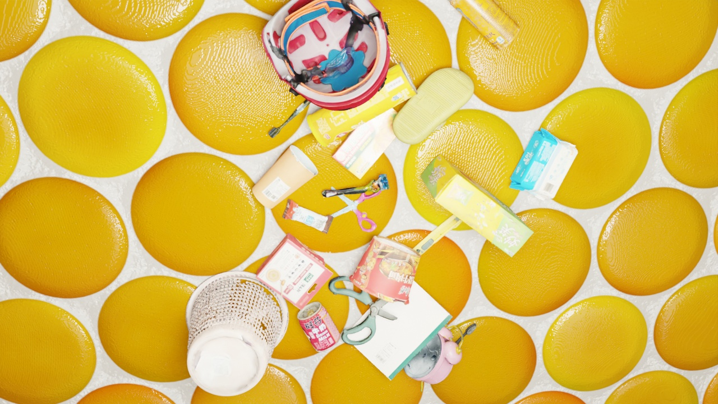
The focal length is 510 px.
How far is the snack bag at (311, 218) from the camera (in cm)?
109.5
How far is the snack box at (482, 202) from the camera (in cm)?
105.4
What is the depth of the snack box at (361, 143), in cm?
105.9
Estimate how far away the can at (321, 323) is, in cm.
115.0
